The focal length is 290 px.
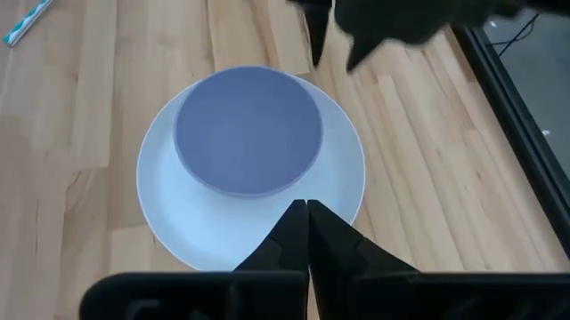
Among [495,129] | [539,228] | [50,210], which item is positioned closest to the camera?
[50,210]

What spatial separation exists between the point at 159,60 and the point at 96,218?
0.230 meters

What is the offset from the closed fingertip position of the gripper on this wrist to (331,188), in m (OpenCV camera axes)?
(0.047, 0.013, 0.240)

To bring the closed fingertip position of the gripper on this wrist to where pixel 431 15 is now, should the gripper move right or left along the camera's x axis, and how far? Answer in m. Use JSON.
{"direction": "right", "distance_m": 0.054}

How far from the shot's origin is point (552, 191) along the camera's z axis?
0.359m

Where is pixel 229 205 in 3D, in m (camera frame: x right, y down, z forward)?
(-0.063, 0.051, 0.337)

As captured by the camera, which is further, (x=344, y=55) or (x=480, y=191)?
(x=344, y=55)

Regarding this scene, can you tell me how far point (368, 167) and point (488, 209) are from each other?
0.521ft

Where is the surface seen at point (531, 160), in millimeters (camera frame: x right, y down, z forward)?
(322, -2, 373)

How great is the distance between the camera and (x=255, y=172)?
0.339 metres

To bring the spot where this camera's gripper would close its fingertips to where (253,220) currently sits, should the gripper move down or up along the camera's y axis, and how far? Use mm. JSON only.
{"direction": "down", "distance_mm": 49}

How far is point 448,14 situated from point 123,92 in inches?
15.44

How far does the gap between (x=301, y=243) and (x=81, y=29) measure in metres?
0.512

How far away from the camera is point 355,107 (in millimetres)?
403

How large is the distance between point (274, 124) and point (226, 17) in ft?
0.713

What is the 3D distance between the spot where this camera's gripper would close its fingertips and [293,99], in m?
0.234

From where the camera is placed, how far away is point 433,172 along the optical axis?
0.374 metres

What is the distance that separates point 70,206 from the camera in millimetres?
328

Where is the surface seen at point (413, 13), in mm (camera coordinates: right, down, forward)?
(57, -65, 126)

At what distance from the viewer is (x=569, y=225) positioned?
344mm

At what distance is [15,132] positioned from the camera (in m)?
0.357

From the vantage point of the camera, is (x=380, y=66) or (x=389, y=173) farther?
(x=380, y=66)

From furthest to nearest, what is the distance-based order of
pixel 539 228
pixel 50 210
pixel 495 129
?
pixel 495 129 > pixel 539 228 > pixel 50 210

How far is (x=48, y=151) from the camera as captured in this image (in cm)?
35.0

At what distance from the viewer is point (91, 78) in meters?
0.392

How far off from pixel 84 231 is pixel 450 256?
41.8 cm
